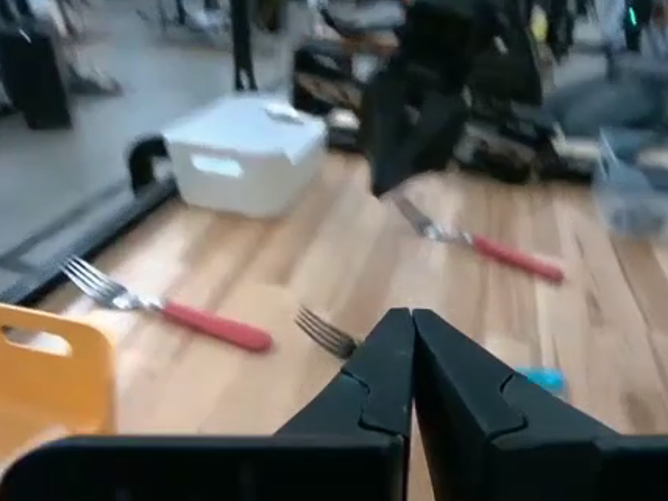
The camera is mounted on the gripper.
Is point <534, 147> more in the foreground than the white bin at <248, 150>? (Y/N) Answer: N
Camera distance of point <36, 230>? Answer in m. No need to be exact. Tell me briefly. Answer: It's roughly 2.3 m from the lens.
Compare the depth of point <63, 222> and point <158, 13>; which is closer to the camera? Tell me briefly. Answer: I'd say point <63, 222>.
Estimate the depth separation of point <100, 13> relative to point <334, 66>. Answer in m. No need to be exact. Tell me briefly. Answer: by 4.7 m
